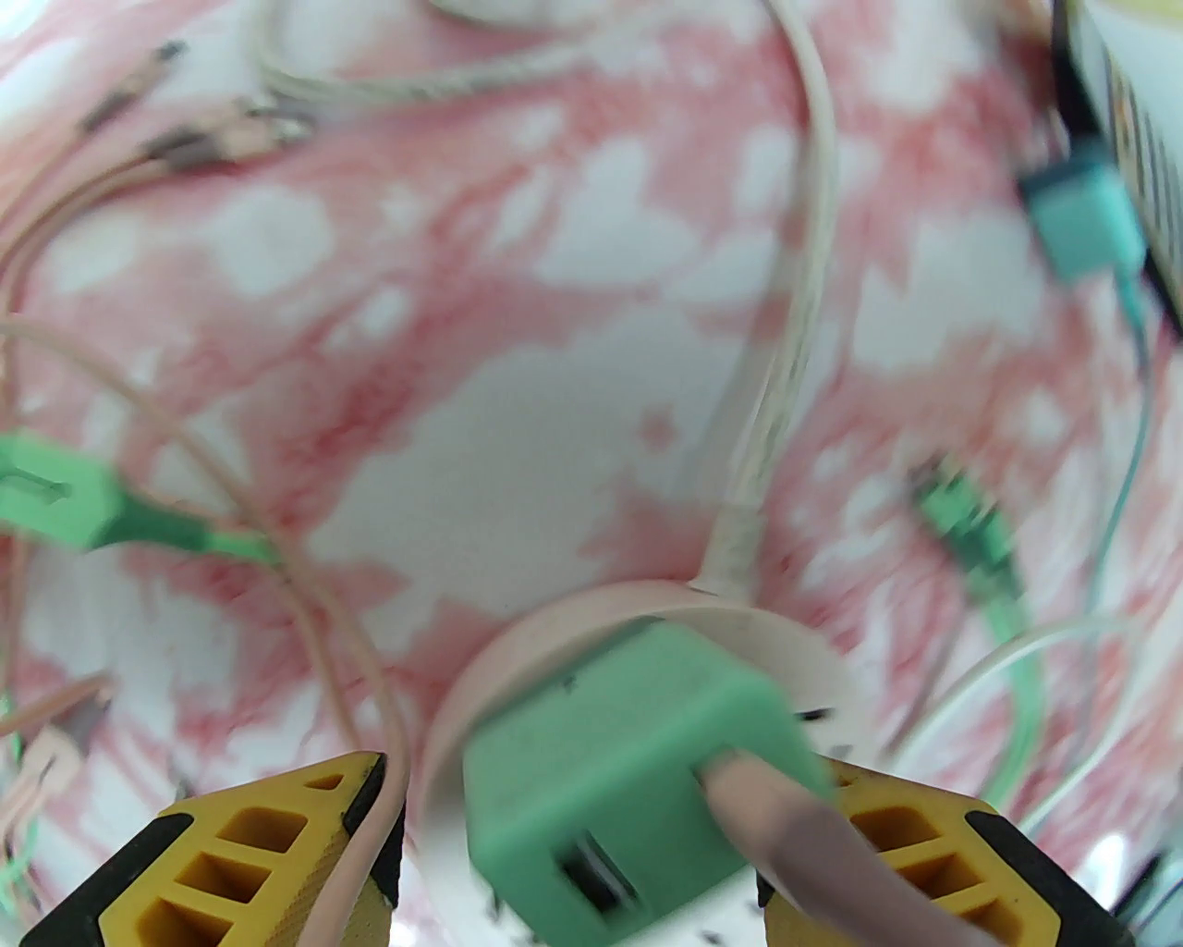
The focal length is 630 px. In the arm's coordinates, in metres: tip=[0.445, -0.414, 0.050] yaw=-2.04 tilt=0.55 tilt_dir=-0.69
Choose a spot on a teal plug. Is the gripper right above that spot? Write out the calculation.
Teal plug: pixel (59, 495)
Where the gripper would land: (540, 764)
Offset right in the image ≈ -0.074 m
Offset up in the image ≈ 0.042 m
Image right, in the arm's axes = (cos(yaw), sin(yaw)) = (cos(-2.04), sin(-2.04)) = (-0.452, -0.892)
Image up, in the arm's axes = (-sin(yaw), cos(yaw)) = (0.892, -0.452)
Move = offset right × image right + offset up × image up = -0.074 × (-0.452, -0.892) + 0.042 × (0.892, -0.452) = (0.071, 0.047) m
Target = tip + move = (0.445, -0.414) + (0.071, 0.047) = (0.516, -0.367) m
Distance to move = √(0.071² + 0.047²) = 0.085 m
Lined up (within 0.02 m)? 0.085 ≥ 0.02, so no
